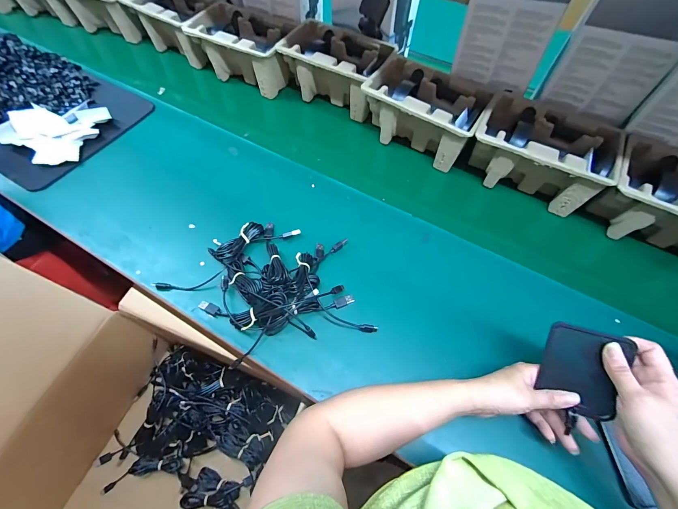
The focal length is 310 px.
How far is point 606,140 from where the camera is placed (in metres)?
0.534

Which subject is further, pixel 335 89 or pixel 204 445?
pixel 335 89

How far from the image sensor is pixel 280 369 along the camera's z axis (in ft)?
1.431

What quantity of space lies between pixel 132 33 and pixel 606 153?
112.5 centimetres

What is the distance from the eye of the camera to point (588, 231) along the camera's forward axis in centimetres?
56.2

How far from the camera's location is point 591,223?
1.828ft

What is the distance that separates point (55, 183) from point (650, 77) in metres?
1.041

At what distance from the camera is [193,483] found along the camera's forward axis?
24.02 inches

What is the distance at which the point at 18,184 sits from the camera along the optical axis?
0.584 m

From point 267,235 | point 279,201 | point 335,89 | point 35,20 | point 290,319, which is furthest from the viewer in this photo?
point 35,20

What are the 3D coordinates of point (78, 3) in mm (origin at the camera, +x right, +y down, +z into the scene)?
(-683, -656, 813)

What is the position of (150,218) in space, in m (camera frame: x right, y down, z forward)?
(-0.343, -0.066, 0.566)

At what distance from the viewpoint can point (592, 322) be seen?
48.8 cm

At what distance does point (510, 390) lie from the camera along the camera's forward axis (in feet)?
1.174

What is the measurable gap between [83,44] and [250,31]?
64.8 cm

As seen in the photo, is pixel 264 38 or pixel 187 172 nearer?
pixel 187 172

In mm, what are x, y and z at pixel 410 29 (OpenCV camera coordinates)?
(164, -520, 718)

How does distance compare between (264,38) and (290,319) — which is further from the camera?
(264,38)

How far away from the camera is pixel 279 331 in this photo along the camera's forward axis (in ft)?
1.497

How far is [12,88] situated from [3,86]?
0.90 inches

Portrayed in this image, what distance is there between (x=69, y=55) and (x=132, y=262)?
3.170ft

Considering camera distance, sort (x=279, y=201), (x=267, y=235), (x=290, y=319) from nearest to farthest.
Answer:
(x=290, y=319) → (x=267, y=235) → (x=279, y=201)

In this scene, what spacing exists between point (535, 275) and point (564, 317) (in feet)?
0.262
